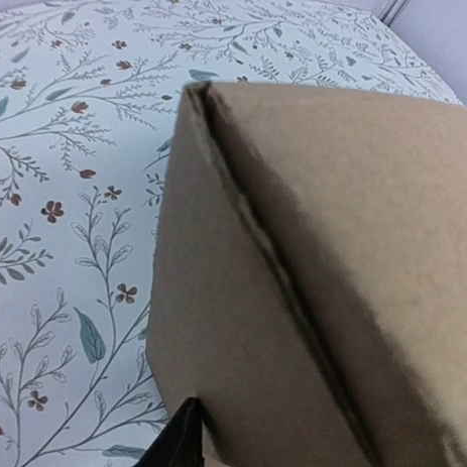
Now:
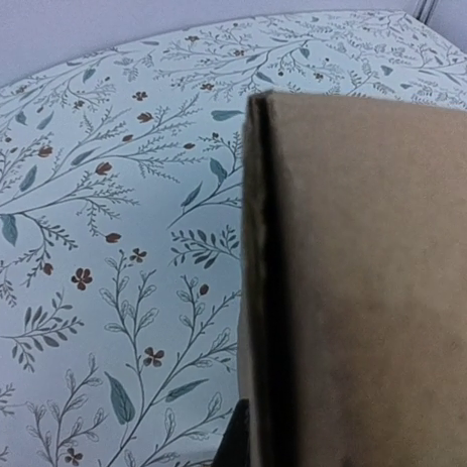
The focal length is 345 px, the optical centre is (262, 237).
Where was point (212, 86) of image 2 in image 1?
[190, 47]
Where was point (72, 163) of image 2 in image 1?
[46, 98]
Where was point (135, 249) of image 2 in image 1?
[110, 187]
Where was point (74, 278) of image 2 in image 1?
[44, 211]
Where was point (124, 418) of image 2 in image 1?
[94, 356]
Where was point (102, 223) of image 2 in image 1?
[76, 158]
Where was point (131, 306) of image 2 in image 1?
[104, 241]
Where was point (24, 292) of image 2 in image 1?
out of view
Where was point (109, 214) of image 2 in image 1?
[84, 150]
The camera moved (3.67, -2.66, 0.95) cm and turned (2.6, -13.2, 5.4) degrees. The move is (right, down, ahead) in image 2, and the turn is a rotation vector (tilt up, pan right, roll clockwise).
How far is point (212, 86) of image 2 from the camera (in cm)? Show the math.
Same point in image 1: (190, 47)
Lens distortion: too large to triangulate
Depth ≈ 35.2 cm
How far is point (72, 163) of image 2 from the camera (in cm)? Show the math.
Same point in image 1: (46, 98)
Lens distortion: too large to triangulate
Depth ≈ 27.8 cm
